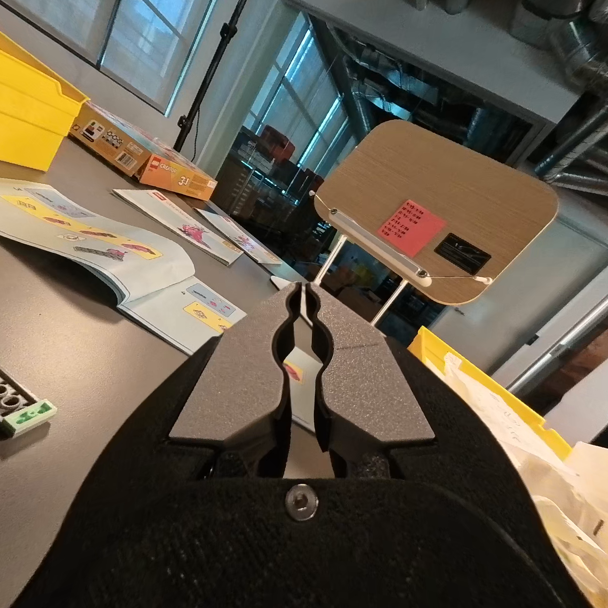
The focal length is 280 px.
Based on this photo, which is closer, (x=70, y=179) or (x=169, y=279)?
(x=169, y=279)

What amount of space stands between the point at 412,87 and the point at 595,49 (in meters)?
1.89

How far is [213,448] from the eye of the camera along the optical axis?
0.06 metres

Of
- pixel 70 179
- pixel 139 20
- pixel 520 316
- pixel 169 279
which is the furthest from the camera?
pixel 520 316

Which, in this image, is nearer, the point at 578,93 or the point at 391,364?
the point at 391,364

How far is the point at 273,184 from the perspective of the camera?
14.091 feet

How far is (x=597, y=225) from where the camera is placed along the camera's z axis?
310.0 centimetres

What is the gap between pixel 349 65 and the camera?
3.95 m

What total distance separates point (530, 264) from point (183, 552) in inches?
174.57

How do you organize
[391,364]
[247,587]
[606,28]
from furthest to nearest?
[606,28] → [391,364] → [247,587]

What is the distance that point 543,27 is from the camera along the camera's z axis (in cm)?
206.2

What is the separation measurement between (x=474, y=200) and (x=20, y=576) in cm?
56.6

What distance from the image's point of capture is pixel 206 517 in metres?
0.05

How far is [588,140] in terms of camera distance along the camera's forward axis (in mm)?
2299

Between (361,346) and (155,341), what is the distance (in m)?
0.18

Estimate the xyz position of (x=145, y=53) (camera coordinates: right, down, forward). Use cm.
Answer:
(-151.6, -237.7, 271.6)

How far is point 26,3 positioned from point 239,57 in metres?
1.68

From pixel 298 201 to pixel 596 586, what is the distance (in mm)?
4999

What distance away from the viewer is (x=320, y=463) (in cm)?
21.3

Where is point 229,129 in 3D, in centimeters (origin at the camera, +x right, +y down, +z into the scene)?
(-89.3, -209.0, 339.8)

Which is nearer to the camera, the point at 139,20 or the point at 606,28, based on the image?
the point at 606,28

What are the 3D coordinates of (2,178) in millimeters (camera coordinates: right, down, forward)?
(-296, -122, 277)

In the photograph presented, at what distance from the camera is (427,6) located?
2.46 m
